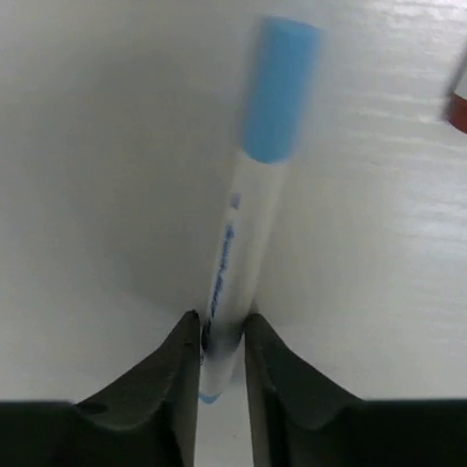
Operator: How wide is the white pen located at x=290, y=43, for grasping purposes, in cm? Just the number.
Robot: 1.4
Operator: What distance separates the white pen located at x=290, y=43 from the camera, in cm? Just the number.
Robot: 10.0
